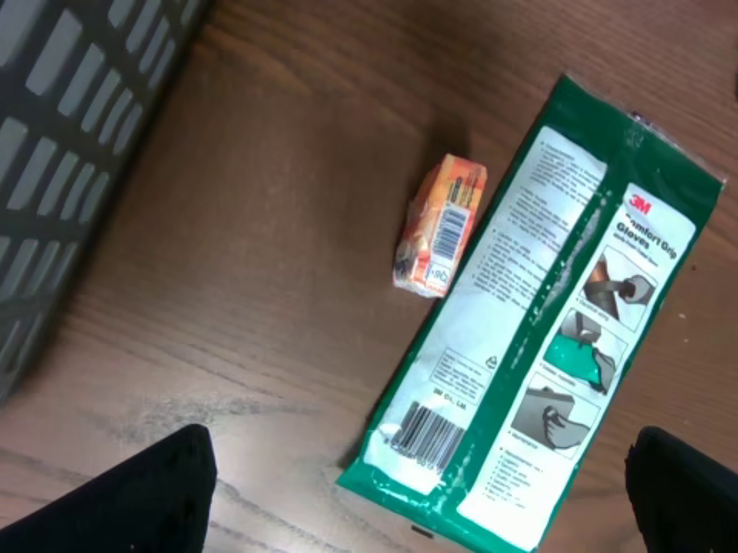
Figure out whether the point at (395,472) or the point at (83,186) is nearer the camera.
The point at (83,186)
Figure out whether the point at (86,51) or the point at (500,413) is nearer the camera.
The point at (86,51)
Tell me the distance from the viewpoint to the point at (375,417). Answer in metres.
0.303 m
What's the distance from my viewpoint to the point at (383,412) in metres?
0.303 m
Estimate the distance that separates the point at (83,186) and the point at (163,410). Answer in metres.
0.138 m
